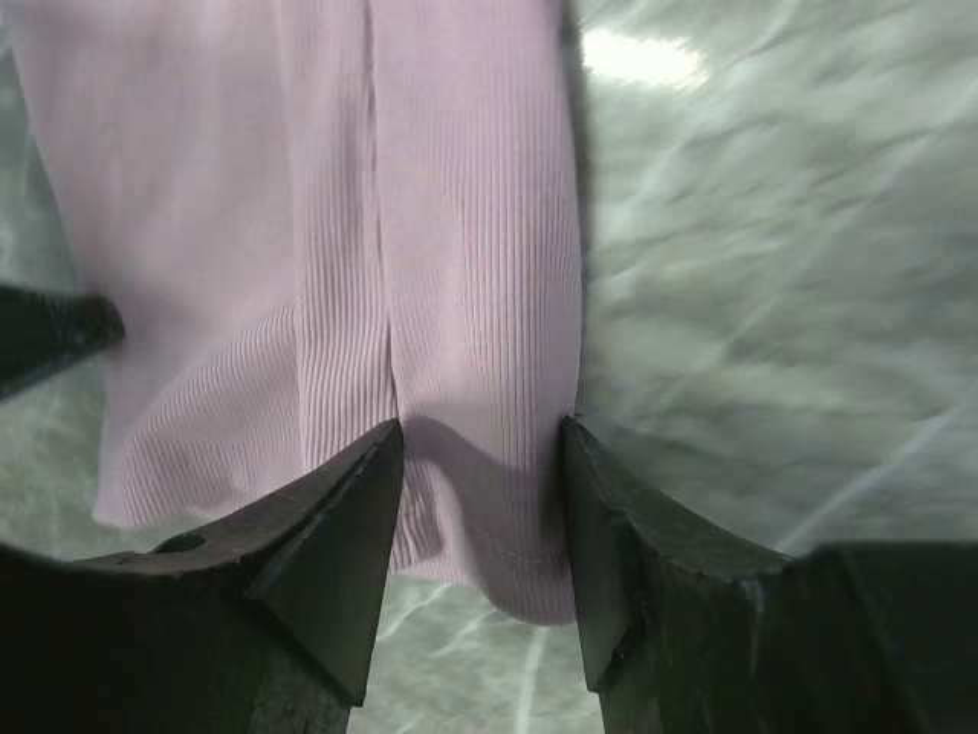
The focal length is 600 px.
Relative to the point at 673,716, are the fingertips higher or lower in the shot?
higher

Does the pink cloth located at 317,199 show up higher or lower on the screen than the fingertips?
higher

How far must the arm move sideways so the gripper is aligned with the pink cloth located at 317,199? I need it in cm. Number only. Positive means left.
4.2

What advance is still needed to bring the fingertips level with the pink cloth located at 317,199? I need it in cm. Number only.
4.7

